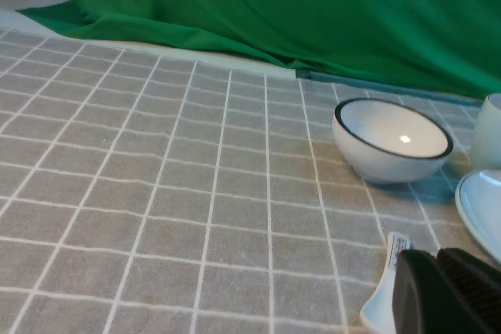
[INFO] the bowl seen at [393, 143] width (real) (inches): 4.1
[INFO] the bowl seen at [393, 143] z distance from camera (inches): 17.2
